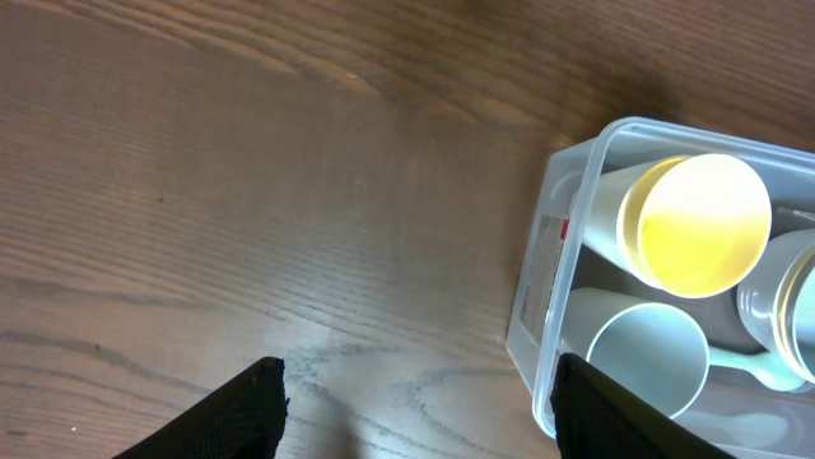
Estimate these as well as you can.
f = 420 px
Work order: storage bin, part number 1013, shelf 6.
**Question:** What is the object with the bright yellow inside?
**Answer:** A cup

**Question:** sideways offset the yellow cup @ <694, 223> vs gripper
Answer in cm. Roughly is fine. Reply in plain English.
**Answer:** I'd say 16 cm right.

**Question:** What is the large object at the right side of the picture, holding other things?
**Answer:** A clear plastic bin

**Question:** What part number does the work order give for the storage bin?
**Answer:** 1013

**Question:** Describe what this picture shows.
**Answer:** A clear plastic bin holding cups and a pale-handled utensil sits on a brown wooden surface, with two black gripper fingers at the bottom edge.

